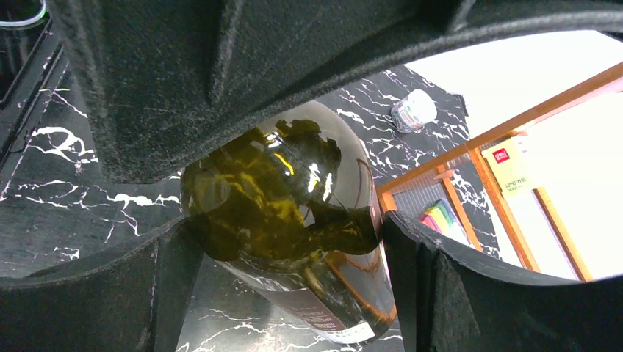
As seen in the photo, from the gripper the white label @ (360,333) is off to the right.
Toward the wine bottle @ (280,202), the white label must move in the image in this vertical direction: up.
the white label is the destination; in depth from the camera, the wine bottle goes farther
